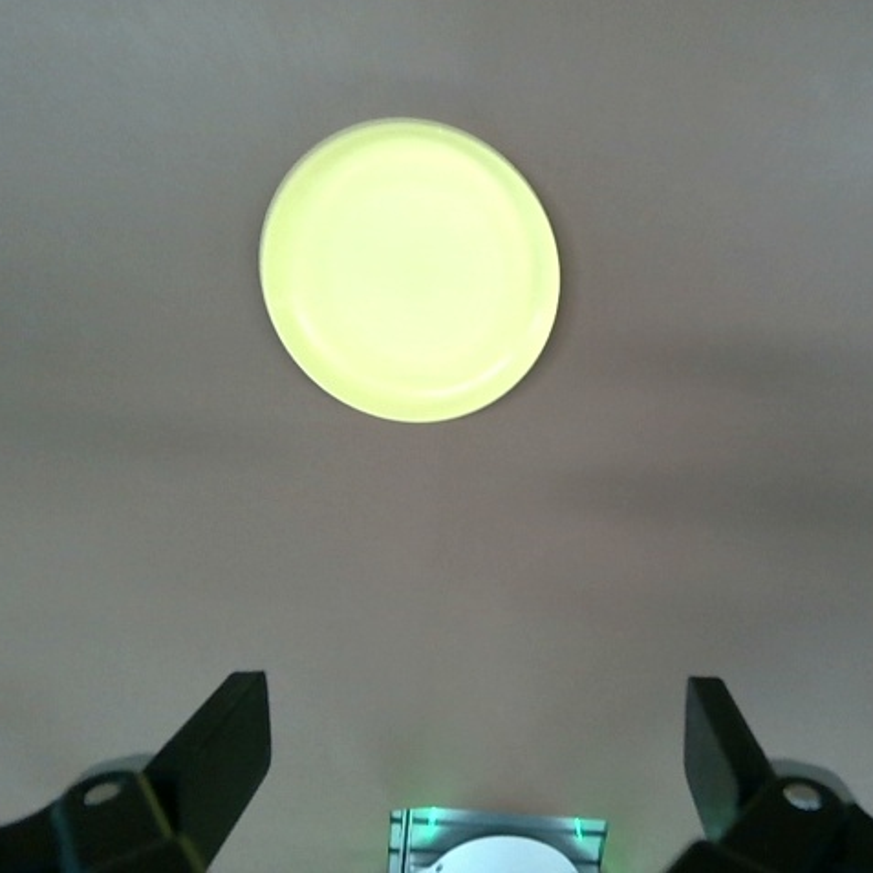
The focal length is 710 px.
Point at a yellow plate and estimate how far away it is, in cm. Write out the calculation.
Position in the image: (410, 260)
Edge pixels: (260, 269), (559, 269)
Size in pixels = 559 − 260 = 299 px
Actual size ≈ 18.8 cm
Depth = focal length × actual size / size in pixels = 710 × 18.8 / 299 = 44.6 cm
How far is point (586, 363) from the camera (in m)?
0.482
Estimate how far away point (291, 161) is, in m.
0.434
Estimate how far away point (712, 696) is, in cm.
13.4
